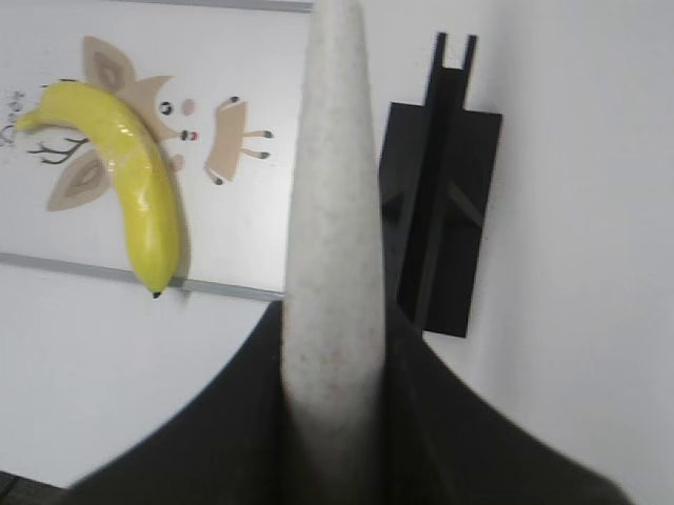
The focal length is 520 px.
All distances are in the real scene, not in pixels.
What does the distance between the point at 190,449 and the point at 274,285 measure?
30.2 centimetres

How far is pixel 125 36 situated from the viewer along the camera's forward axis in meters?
0.400

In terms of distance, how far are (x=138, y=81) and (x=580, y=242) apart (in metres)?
0.338

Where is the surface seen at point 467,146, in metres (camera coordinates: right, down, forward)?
(0.087, -0.059, 0.352)

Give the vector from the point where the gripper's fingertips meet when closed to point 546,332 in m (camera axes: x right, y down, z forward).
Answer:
(0.136, 0.040, 0.218)

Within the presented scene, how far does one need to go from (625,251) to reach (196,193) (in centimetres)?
29.5

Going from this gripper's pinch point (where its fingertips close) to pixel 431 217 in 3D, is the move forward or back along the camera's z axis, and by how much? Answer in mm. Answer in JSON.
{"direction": "forward", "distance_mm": 115}

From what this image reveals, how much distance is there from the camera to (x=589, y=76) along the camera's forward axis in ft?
1.142

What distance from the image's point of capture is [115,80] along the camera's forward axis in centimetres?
39.8

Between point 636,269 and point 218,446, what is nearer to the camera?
point 218,446

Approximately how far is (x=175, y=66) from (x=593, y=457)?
39.5 cm

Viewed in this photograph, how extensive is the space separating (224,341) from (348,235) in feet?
1.005

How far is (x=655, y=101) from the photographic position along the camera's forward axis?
0.340 m

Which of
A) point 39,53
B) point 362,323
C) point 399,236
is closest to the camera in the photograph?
point 362,323

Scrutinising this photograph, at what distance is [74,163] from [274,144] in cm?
15.8

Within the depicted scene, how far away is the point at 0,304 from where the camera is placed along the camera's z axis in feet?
1.330

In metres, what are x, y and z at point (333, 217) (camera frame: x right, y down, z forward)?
(-0.001, -0.003, 0.090)

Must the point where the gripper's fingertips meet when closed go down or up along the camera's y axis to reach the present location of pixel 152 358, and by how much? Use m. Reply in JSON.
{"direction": "down", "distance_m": 0.066}

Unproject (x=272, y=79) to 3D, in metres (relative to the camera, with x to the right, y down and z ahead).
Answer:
(-0.049, -0.113, 0.378)

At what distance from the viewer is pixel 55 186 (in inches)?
15.73

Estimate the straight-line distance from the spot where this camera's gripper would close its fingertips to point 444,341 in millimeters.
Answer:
245

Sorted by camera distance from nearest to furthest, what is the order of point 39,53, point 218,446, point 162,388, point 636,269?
point 218,446 < point 636,269 < point 162,388 < point 39,53

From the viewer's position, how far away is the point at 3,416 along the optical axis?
0.398 meters

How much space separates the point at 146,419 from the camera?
14.91 inches

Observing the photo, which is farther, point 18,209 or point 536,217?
point 18,209

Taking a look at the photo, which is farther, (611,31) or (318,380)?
(611,31)

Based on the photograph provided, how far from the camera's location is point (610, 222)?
1.111ft
